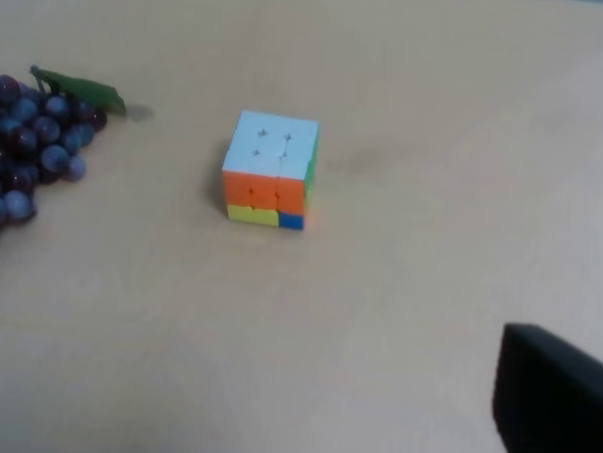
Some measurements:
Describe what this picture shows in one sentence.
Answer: A partly scrambled puzzle cube and a bunch of dark grapes with a green leaf sit on a plain beige surface, with a dark blurry shape at the lower right edge.
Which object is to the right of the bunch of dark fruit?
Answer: The puzzle cube is to the right of the fruit.
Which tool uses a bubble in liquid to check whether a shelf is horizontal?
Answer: A spirit level
From the viewpoint of this shot, is the point at (397, 447) under 56 cm away? Reply YES or NO.
Answer: YES
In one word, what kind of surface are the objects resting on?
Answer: Table
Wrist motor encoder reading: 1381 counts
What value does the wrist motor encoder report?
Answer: The wrist motor encoder reports 1381 counts.
